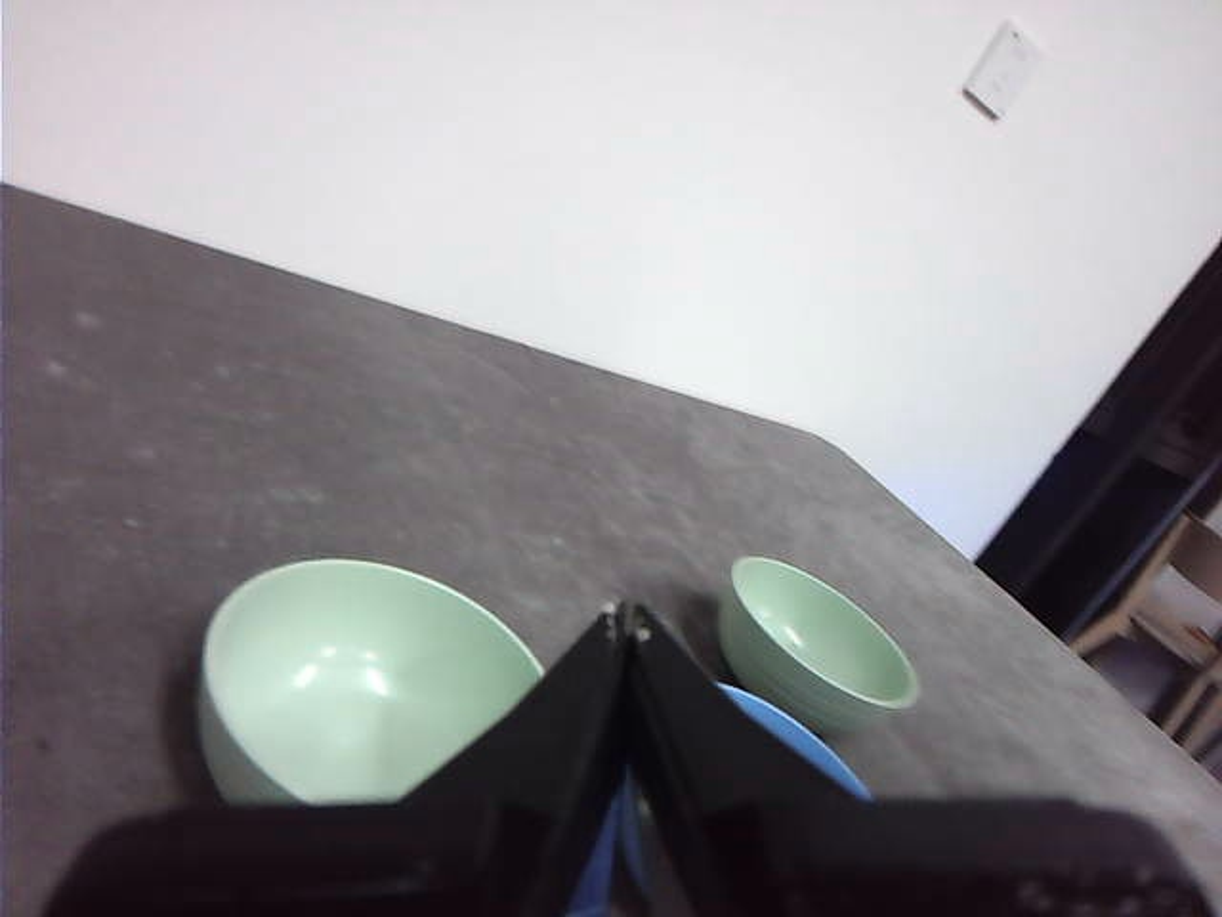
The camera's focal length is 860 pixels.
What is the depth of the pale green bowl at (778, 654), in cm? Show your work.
True size ≈ 12.4 cm
Opposite edges: (724, 597), (905, 708)
Size in the image = √((905 - 724)² + (708 - 597)²) = 212 px
Distance from the camera = focal length × true size / size in the image = 860 × 12.4 / 212 = 50.3 cm
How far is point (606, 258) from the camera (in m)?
0.92
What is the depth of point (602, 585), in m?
0.58
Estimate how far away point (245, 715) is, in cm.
31.8
